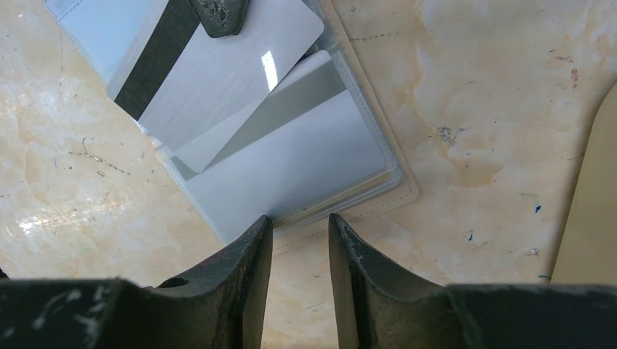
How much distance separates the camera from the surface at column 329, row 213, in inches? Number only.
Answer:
6.1
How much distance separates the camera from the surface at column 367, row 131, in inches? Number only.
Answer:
5.2
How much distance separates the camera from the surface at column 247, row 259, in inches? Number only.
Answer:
3.6
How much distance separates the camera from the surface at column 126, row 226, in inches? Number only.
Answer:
6.8
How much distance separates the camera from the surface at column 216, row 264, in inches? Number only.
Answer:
3.4
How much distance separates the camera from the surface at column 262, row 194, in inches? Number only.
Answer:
5.7
